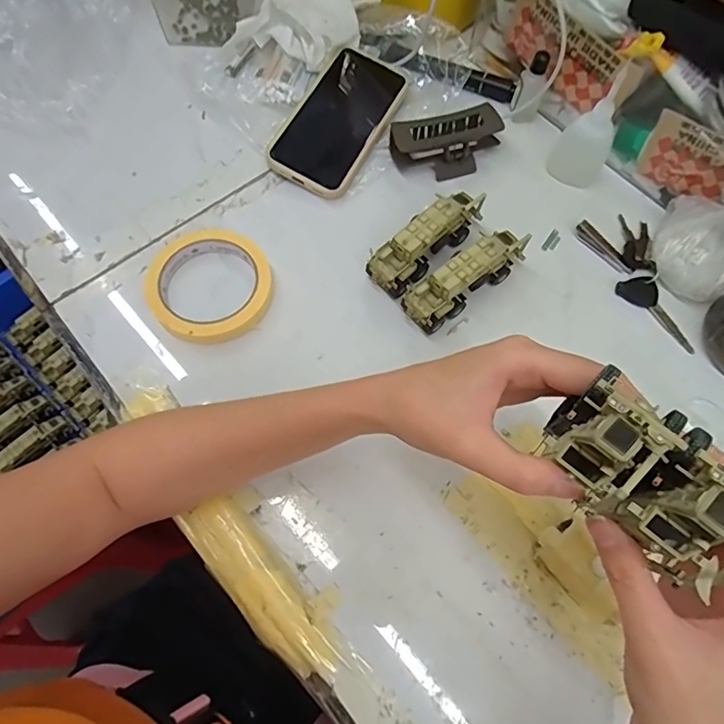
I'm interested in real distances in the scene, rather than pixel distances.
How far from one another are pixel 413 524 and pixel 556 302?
22.4cm

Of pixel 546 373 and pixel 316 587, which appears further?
pixel 316 587

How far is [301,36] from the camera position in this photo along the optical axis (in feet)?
1.669

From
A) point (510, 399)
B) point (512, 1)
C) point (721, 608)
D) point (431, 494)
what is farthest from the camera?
point (512, 1)

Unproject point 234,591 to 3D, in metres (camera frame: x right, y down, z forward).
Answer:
(-0.086, 0.157, 0.341)

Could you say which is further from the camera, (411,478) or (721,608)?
(411,478)

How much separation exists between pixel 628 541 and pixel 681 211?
0.333 m

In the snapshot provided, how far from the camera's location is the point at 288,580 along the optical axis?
0.338 m

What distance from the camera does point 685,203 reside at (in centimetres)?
42.4

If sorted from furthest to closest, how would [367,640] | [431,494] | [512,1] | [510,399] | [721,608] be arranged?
[512,1], [431,494], [367,640], [510,399], [721,608]

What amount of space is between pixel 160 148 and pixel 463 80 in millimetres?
301

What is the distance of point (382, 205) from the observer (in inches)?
18.39

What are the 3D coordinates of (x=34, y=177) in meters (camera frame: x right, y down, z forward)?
(-0.297, -0.167, 0.463)

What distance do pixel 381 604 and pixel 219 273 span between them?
0.984 feet

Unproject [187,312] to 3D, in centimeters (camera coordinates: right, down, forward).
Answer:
(-15.0, -4.2, 43.4)

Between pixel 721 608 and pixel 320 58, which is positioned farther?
pixel 320 58

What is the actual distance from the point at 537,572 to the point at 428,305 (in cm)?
20.9

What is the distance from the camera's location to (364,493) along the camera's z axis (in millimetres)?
367

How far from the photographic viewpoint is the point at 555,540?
1.078 ft

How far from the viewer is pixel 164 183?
0.466 metres

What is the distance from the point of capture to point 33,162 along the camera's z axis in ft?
1.542

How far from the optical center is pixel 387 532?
0.357 metres

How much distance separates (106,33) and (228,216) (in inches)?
10.21
